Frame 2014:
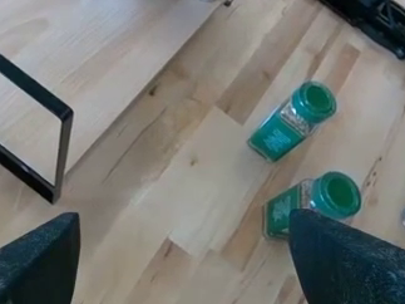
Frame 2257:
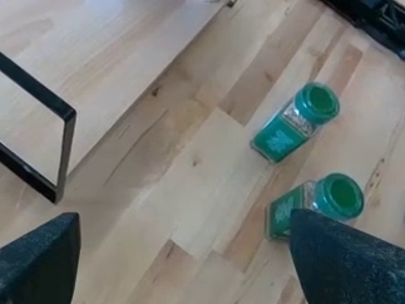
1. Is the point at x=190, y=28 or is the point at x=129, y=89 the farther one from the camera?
The point at x=190, y=28.
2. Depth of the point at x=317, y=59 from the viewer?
63.6 cm.
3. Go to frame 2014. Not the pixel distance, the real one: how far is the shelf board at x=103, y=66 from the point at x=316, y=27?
38.4 cm.
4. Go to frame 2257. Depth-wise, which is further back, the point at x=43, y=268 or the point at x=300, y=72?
The point at x=300, y=72.
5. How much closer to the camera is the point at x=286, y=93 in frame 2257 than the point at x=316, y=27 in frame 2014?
9.0 cm.
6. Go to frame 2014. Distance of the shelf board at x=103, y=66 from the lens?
43.4 cm.
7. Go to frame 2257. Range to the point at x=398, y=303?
7.1 cm.
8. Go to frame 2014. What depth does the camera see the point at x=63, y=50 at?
42.2 cm.
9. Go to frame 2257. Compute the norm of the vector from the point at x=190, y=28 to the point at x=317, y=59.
22.7 cm.
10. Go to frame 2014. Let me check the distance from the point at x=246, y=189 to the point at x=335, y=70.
26.8 cm.
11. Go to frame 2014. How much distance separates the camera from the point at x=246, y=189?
48.9 cm.
